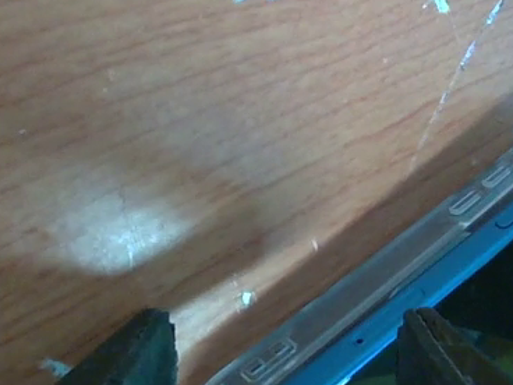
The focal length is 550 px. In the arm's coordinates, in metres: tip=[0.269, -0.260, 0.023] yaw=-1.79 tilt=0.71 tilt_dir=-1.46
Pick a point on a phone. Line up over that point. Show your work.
Phone: pixel (495, 255)
Going straight down, the gripper lands at: (236, 307)
Error right in the image ≈ 0.057 m
Error up in the image ≈ 0.001 m
Image right, in the arm's axes = (cos(yaw), sin(yaw)) = (cos(-1.79), sin(-1.79)) = (-0.217, -0.976)
Image up, in the arm's axes = (-sin(yaw), cos(yaw)) = (0.976, -0.217)
Move = error right × image right + error up × image up = 0.057 × (-0.217, -0.976) + 0.001 × (0.976, -0.217) = (-0.011, -0.056) m
New position = tip + move = (0.269, -0.260) + (-0.011, -0.056) = (0.258, -0.316) m
Distance to move = √((-0.011)² + (-0.056)²) = 0.057 m
Lined up to begin with (within 0.02 m)? 0.057 ≥ 0.02, so no
